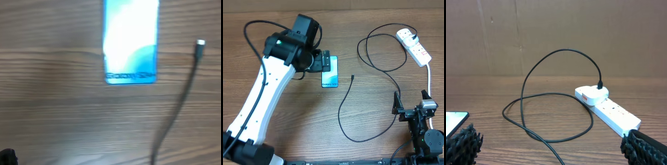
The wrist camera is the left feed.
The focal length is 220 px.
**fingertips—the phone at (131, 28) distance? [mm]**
237 mm.

